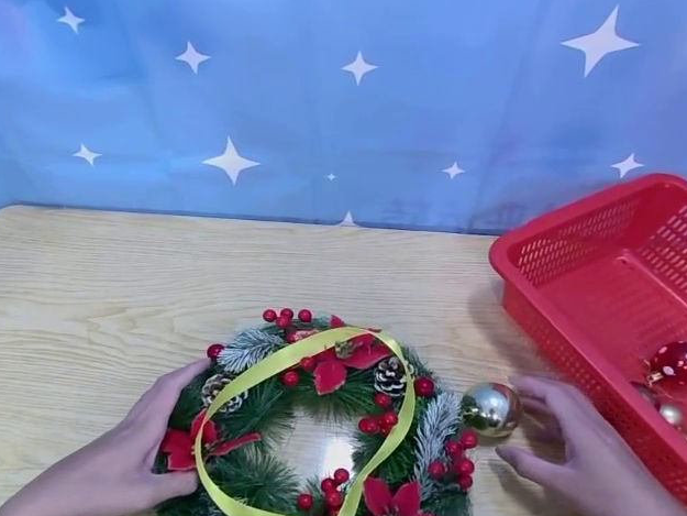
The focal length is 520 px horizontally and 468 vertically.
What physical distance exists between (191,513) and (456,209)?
0.466 metres

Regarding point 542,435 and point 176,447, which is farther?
point 542,435

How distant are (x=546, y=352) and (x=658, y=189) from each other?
23.9cm

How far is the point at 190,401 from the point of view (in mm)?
454

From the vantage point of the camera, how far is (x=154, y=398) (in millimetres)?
415

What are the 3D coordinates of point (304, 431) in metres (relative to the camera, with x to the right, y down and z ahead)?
(-0.039, 0.189, 0.492)

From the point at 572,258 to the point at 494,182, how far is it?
0.431ft

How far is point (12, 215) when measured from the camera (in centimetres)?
66.5

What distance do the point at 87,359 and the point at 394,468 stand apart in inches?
13.58

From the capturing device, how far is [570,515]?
1.468 ft

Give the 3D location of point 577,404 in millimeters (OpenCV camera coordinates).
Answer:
(198, 138, 435)

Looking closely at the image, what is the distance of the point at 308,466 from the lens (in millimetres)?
470

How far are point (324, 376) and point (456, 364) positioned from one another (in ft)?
0.533

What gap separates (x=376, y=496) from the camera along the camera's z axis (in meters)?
0.391

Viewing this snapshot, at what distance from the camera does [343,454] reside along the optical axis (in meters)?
0.476

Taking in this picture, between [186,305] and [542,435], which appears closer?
[542,435]

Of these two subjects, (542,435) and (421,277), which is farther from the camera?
(421,277)

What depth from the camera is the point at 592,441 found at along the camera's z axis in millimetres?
406

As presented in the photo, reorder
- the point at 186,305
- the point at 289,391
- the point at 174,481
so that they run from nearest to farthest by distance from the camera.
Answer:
the point at 174,481, the point at 289,391, the point at 186,305

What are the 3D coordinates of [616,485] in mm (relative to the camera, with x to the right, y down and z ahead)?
(206, 190, 381)

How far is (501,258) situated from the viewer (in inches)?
20.01

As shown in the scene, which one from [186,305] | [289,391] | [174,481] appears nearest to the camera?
[174,481]

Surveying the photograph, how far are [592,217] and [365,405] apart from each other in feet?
1.085
